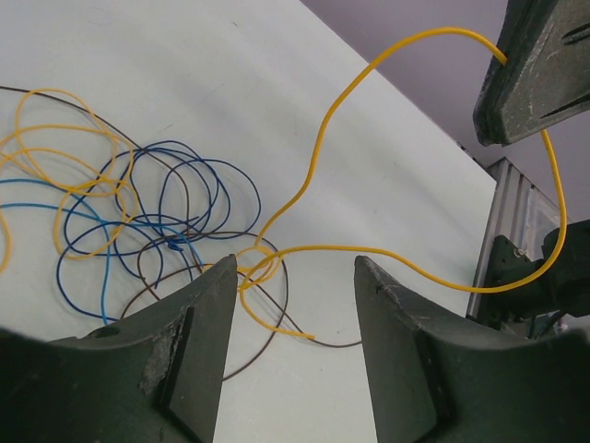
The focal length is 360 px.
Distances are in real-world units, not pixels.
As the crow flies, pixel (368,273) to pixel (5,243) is 0.260m.
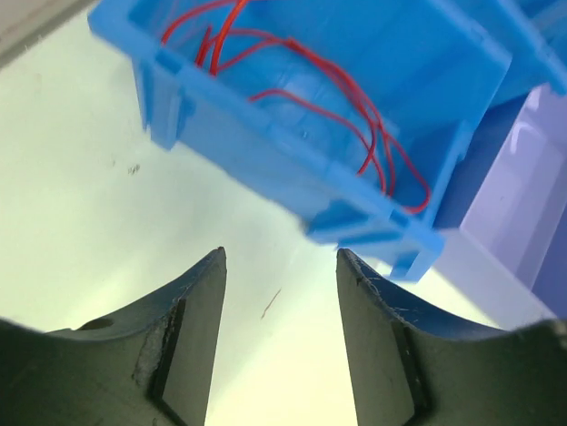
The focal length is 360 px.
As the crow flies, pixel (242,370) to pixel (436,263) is 0.187m.
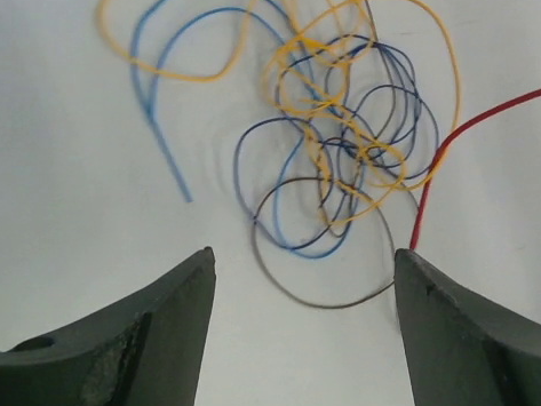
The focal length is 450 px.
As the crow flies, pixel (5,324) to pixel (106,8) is 0.187m.
